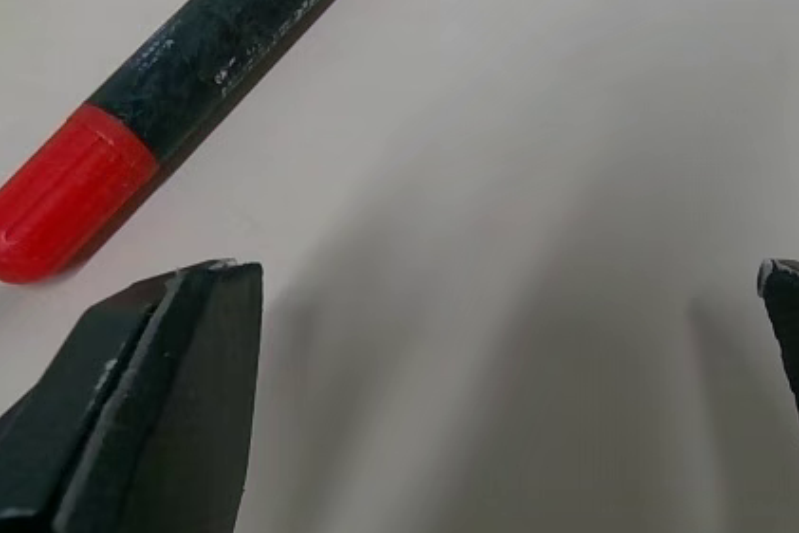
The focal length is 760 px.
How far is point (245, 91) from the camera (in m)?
0.143
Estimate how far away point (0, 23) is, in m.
0.150
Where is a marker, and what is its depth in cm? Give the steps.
Position in the image: (164, 93)
Endpoints: (162, 28), (229, 95)
Size in pixels = sqrt((229 - 162)^2 + (95 - 28)^2) = 95 px
True size ≈ 1.6 cm
Distance from the camera = focal length * true size / size in pixels = 760 * 1.6 / 95 = 12.8 cm
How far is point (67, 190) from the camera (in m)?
0.119
